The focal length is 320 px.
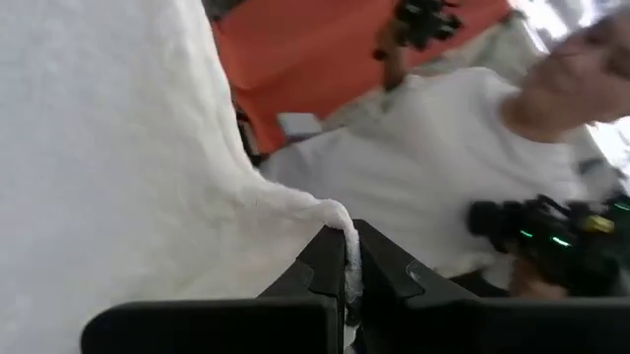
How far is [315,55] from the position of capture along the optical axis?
7.902 ft

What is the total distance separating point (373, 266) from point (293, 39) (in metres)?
2.546

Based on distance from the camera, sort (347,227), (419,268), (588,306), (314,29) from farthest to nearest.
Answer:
(314,29) > (347,227) > (419,268) > (588,306)

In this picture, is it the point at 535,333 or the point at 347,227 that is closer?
the point at 535,333

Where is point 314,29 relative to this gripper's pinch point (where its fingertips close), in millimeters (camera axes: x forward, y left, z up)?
(2209, 35, 1122)

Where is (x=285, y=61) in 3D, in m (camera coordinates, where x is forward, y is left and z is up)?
(2.453, 0.246, 0.914)

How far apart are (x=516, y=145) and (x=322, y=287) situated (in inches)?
23.05

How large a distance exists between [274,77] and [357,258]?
2597 mm

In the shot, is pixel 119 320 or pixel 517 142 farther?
pixel 517 142

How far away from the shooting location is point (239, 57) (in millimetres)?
2515

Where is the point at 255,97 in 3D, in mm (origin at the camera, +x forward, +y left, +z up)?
(2613, 512, 674)

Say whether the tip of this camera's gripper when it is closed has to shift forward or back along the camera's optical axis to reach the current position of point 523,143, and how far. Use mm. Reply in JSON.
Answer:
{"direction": "forward", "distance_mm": 424}

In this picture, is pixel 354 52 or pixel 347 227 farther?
pixel 354 52

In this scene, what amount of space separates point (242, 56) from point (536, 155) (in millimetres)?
2391

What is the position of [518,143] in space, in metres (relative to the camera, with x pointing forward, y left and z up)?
(0.535, -0.339, 0.062)

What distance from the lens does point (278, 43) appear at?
2.411 metres

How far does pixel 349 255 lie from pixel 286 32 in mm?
2556

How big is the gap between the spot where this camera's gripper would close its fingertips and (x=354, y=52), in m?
2.470

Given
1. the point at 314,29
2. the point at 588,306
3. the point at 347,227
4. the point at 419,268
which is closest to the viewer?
the point at 588,306

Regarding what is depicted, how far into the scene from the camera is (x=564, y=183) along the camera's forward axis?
520mm

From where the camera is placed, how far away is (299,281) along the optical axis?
0.065 metres

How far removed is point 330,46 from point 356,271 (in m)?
2.498

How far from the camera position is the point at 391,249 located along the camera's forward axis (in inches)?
3.19

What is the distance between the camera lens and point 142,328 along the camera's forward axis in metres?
0.036

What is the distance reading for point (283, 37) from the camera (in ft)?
7.843

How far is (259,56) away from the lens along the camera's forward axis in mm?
2479

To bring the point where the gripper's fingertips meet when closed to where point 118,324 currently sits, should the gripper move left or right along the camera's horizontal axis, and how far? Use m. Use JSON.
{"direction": "left", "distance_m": 0.033}
